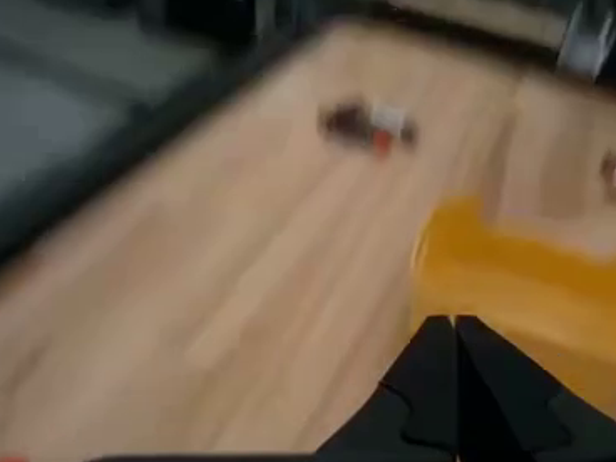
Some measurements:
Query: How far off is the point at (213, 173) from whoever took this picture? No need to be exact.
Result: 18 in
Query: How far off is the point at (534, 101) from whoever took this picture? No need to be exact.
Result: 23 in
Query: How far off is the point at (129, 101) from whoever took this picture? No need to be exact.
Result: 84 in
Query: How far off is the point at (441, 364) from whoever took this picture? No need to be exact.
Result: 3 in
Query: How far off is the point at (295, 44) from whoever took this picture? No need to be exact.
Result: 25 in
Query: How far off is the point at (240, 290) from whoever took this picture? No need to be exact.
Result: 14 in
